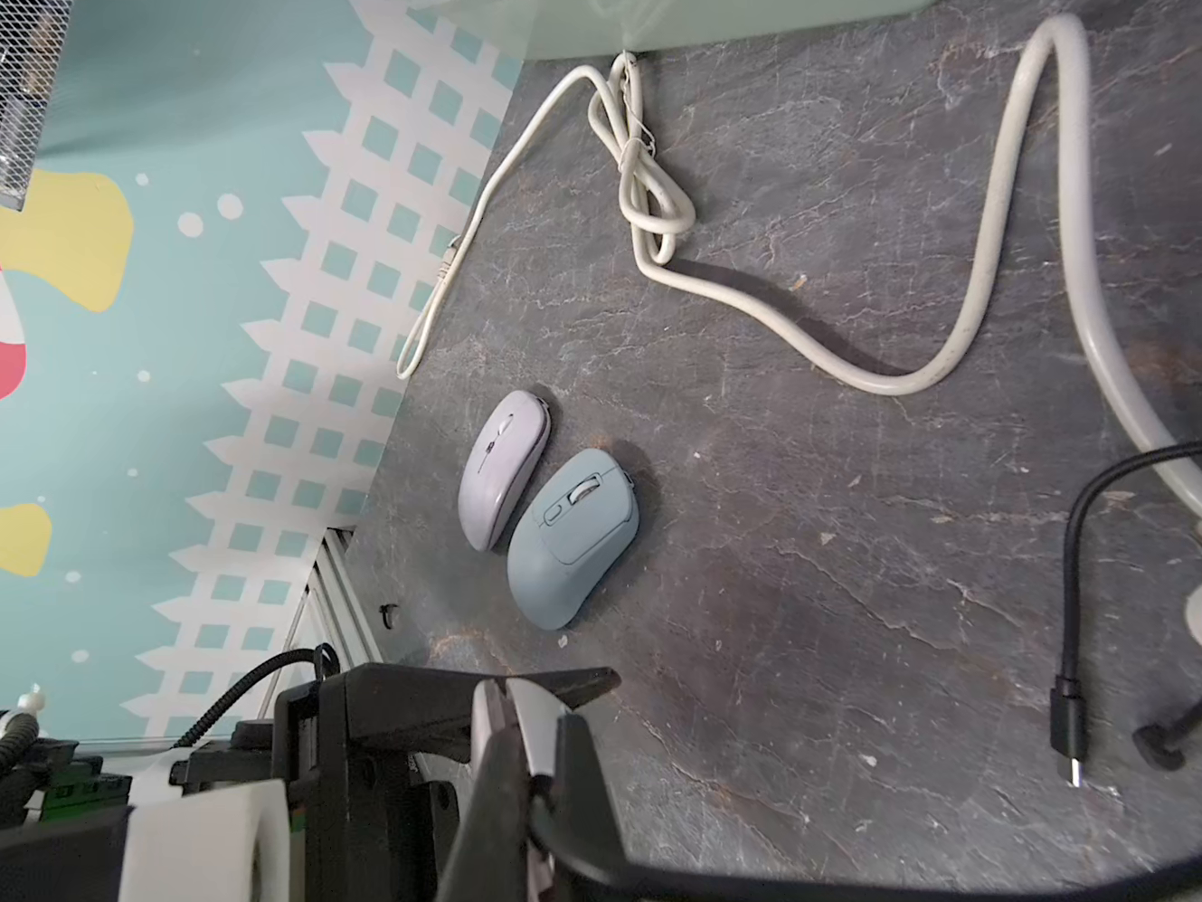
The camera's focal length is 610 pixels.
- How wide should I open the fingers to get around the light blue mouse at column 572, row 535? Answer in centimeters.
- 5.7 centimeters
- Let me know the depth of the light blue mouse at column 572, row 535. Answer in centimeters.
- I'd say 33.1 centimeters.
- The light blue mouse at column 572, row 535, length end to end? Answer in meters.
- 0.099 meters.
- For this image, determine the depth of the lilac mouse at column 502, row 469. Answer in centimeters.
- Close to 41.3 centimeters.
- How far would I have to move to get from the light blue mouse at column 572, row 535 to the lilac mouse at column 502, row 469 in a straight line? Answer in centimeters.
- The distance is about 9.7 centimeters.
